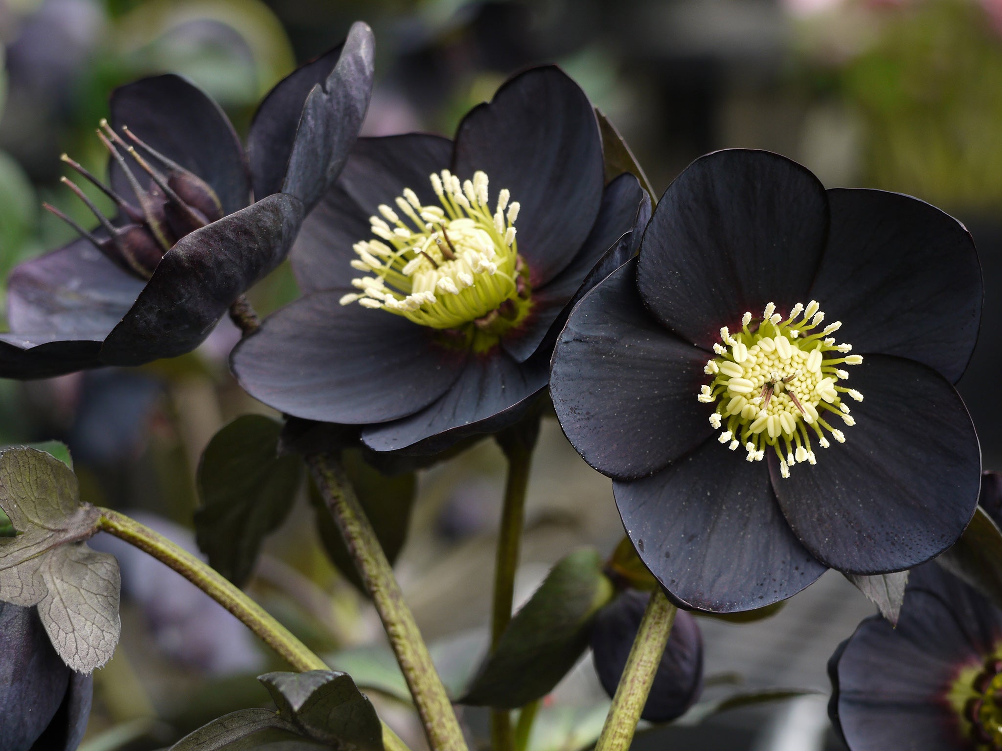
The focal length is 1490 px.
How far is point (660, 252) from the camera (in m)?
0.213
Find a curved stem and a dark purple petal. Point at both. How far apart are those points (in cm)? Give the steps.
Curved stem: at (213, 589), depth ≈ 22.2 cm
Dark purple petal: at (343, 362), depth ≈ 24.4 cm
Offset across the image ≈ 3.8 cm
Depth offset = 24.4 − 22.2 = 2.2 cm
Distance = √(offset across the image² + depth offset²) = √(3.8² + 2.2²) = 4.4 cm
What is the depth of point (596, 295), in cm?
21.1
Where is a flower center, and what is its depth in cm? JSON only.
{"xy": [447, 259], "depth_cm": 24.8}
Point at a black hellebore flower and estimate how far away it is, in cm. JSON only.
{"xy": [779, 383], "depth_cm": 22.7}
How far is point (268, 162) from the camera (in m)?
0.250
